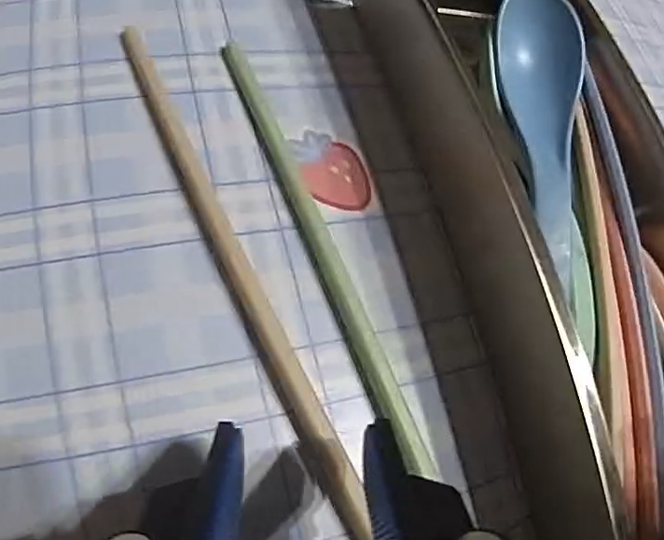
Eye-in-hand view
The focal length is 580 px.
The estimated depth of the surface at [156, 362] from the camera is 5.4 inches.
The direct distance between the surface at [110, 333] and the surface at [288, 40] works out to 4.7 inches.
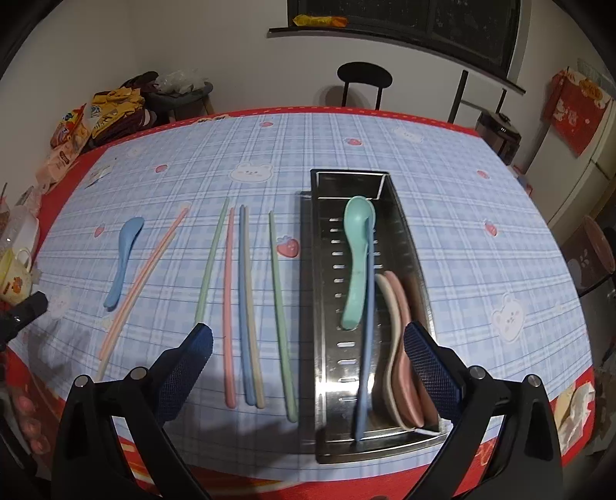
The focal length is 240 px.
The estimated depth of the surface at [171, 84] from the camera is 27.8 inches.
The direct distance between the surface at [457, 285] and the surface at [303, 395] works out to 7.7 inches.
